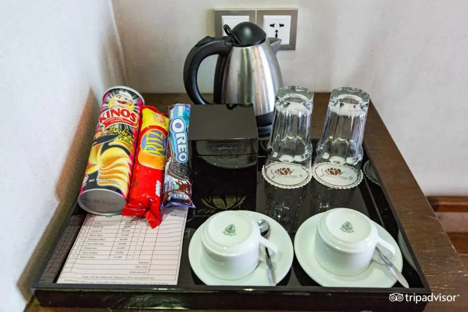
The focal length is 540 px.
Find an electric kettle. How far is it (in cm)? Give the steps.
Pixel: (238, 70)
Opposite edges: (196, 44), (275, 93)
Size in the image = √((275 - 196)² + (93 - 44)²) = 93 px
Actual size ≈ 14.1 cm
Depth = focal length × actual size / size in the image = 540 × 14.1 / 93 = 81.9 cm
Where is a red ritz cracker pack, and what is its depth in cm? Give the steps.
Pixel: (148, 167)
Opposite edges: (149, 224), (155, 108)
Size in the image = √((155 - 149)² + (224 - 108)²) = 116 px
Actual size ≈ 15.9 cm
Depth = focal length × actual size / size in the image = 540 × 15.9 / 116 = 74.0 cm
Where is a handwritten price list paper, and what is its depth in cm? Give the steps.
Pixel: (126, 250)
Opposite edges: (65, 262), (182, 239)
Size in the image = √((182 - 65)² + (262 - 239)²) = 119 px
Actual size ≈ 14.7 cm
Depth = focal length × actual size / size in the image = 540 × 14.7 / 119 = 66.7 cm
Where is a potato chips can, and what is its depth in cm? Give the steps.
Pixel: (112, 153)
Opposite edges: (99, 214), (126, 87)
Size in the image = √((126 - 99)² + (214 - 87)²) = 130 px
Actual size ≈ 17.4 cm
Depth = focal length × actual size / size in the image = 540 × 17.4 / 130 = 72.3 cm
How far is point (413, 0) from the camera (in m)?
0.890
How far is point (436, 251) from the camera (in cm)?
67.8
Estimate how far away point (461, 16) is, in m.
0.906
